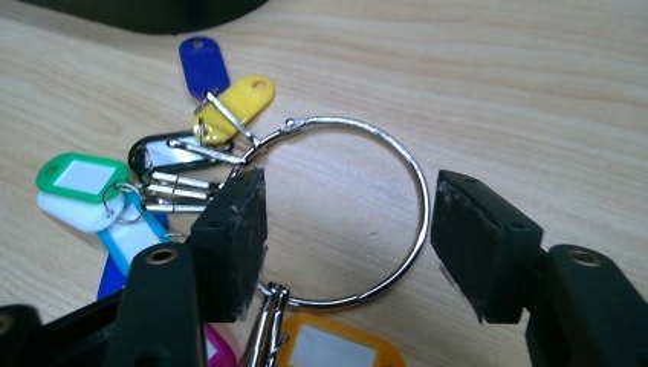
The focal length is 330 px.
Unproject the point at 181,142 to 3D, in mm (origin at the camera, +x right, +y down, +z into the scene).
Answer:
(-65, -19, 153)

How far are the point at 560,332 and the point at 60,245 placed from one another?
17.4cm

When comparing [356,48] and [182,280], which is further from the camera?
[356,48]

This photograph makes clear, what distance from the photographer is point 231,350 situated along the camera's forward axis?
0.380ft

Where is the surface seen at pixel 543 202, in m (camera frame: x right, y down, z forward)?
(0.092, 0.008, 0.138)

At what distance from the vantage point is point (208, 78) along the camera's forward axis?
170mm

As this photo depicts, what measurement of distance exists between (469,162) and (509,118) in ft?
0.107

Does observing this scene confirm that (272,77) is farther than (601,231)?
Yes

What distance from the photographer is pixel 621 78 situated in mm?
163

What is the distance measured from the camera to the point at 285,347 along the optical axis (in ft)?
0.386

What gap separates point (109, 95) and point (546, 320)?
8.07 inches

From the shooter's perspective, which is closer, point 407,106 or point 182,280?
point 182,280

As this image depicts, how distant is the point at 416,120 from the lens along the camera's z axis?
0.520 feet

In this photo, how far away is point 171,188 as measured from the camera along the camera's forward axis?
0.464 feet

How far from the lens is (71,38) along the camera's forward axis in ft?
0.637

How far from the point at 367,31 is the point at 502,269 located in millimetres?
155

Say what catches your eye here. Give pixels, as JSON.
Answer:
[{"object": "metal key ring", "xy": [413, 176]}]

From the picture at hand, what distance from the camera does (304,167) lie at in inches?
5.91
